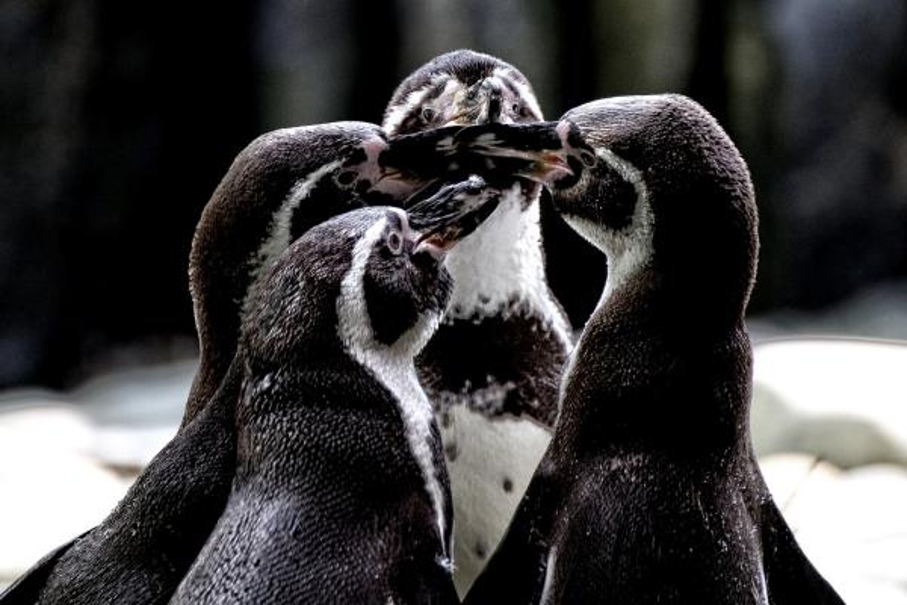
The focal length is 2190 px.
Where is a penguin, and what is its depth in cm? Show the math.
Location: (487, 313)
Opposite edges: (464, 590), (469, 50)
Size in pixels = sqrt((469 - 464)^2 + (590 - 50)^2) = 540 px
Actual size ≈ 31.0 cm
Depth = focal length * actual size / size in pixels = 2190 * 31.0 / 540 = 125.7 cm
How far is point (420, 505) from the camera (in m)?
1.093
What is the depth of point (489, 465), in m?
1.248
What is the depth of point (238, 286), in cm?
119.4
